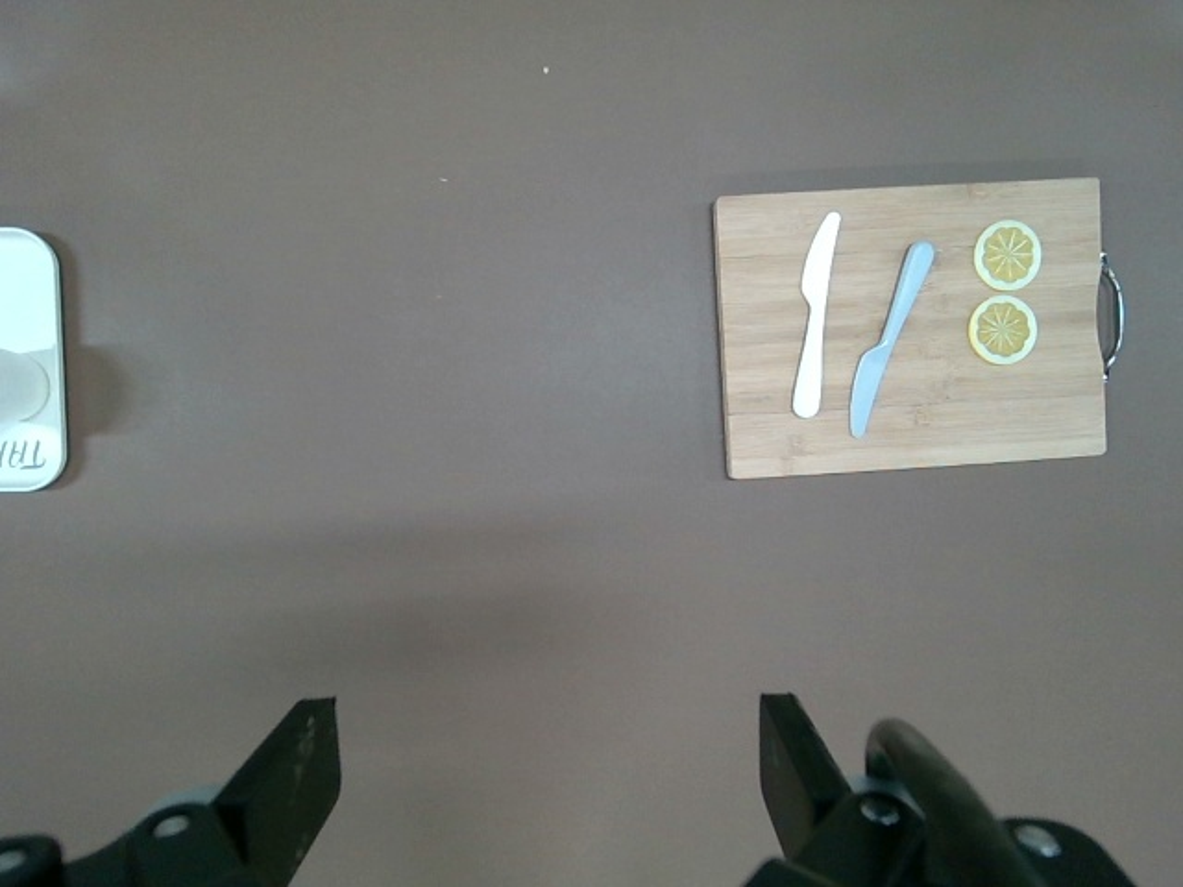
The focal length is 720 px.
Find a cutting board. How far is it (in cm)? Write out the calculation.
Location: (951, 407)
Edges: (722, 338), (1094, 317)
Span in the image = sqrt((1094 - 722)^2 + (338 - 317)^2) = 373 px
Actual span ≈ 32.8 cm
Depth = focal length * actual span / span in the image = 720 * 32.8 / 373 = 63.3 cm
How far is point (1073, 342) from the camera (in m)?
0.618
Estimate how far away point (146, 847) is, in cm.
9.9
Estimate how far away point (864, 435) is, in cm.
61.5
